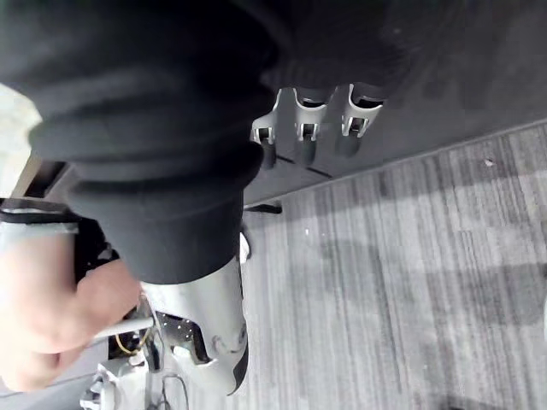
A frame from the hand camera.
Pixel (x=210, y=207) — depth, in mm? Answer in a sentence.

The camera is separated from pixel (x=210, y=207) by 62 mm.

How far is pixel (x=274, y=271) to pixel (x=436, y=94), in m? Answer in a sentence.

Pixel (x=274, y=271) and pixel (x=436, y=94) sit about 0.732 m from each other.

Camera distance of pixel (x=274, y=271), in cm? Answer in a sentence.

From where the picture was taken, pixel (x=274, y=271) is about 84.9 cm away.

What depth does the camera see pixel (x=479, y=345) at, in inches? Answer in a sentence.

Along the camera's viewing axis, pixel (x=479, y=345) is 19.0 in out.

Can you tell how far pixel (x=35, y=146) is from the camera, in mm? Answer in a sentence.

From the viewpoint of this photo, pixel (x=35, y=146) is 56 mm away.

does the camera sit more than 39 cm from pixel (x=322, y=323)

yes

